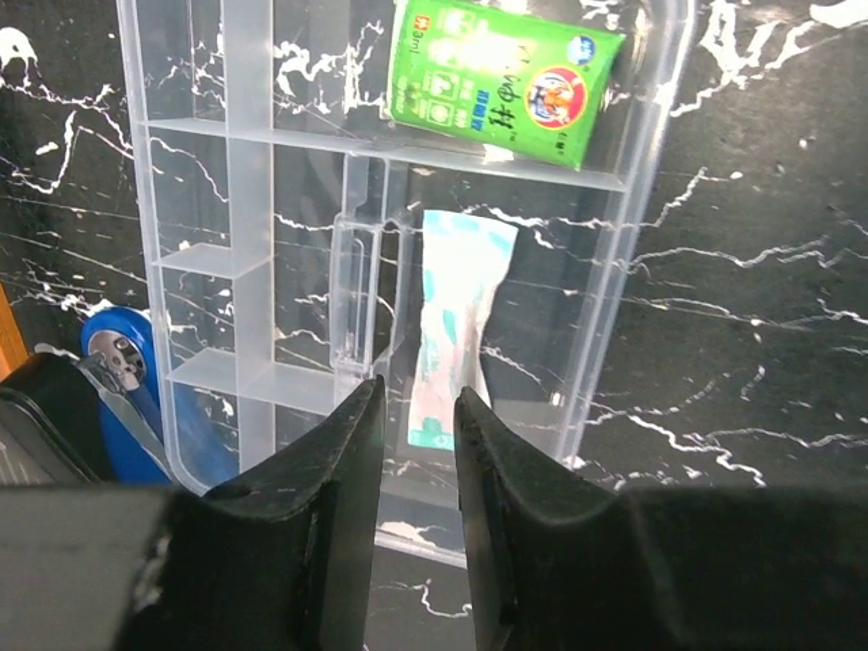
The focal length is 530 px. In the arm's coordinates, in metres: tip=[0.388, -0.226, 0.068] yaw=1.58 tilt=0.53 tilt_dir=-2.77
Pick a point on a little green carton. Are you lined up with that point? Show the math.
Little green carton: at (513, 82)
Going straight down, the gripper lands at: (444, 339)
Gap right in the image ~ 0.020 m
Gap up in the image ~ 0.081 m
Image right, in the arm's axes = (cos(yaw), sin(yaw)) = (cos(1.58), sin(1.58)) = (-0.009, 1.000)
Image up, in the arm's axes = (-sin(yaw), cos(yaw)) = (-1.000, -0.009)
Move = gap right * image right + gap up * image up = 0.020 * (-0.009, 1.000) + 0.081 * (-1.000, -0.009) = (-0.081, 0.019) m
Target = tip + move = (0.388, -0.226) + (-0.081, 0.019) = (0.307, -0.207) m
Distance to move = sqrt((-0.081)**2 + 0.019**2) = 0.083 m
Lined up (within 0.02 m)? 0.083 >= 0.02, so no
